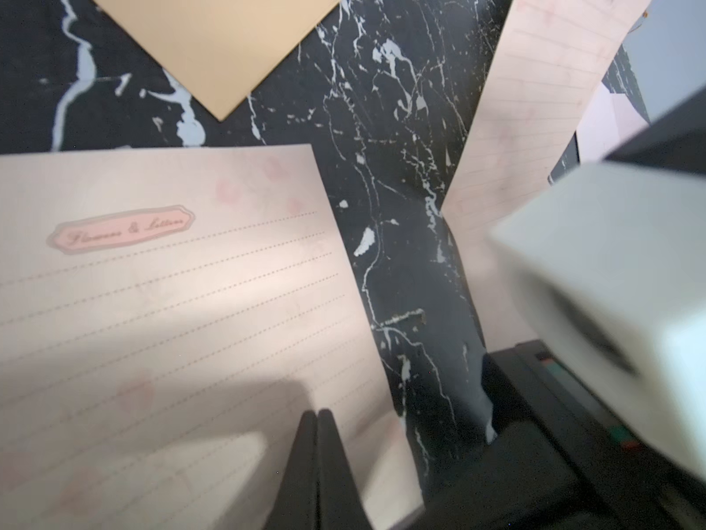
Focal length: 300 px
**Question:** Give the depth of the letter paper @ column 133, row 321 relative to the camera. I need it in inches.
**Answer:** Relative to the camera, the letter paper @ column 133, row 321 sits at a depth of 2.9in.

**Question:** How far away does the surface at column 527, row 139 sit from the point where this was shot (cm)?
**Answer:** The surface at column 527, row 139 appears at a camera distance of 18.0cm.

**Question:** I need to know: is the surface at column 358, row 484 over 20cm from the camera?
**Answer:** No.

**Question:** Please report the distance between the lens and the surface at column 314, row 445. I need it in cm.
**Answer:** In this image, the depth of the surface at column 314, row 445 is roughly 7.7cm.

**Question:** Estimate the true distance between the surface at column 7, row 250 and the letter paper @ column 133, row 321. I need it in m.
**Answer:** The estimated distance from the letter paper @ column 133, row 321 to the surface at column 7, row 250 is 0.031m.

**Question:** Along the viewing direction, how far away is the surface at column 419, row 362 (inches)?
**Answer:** The camera sees the surface at column 419, row 362 at a depth of 5.2in.

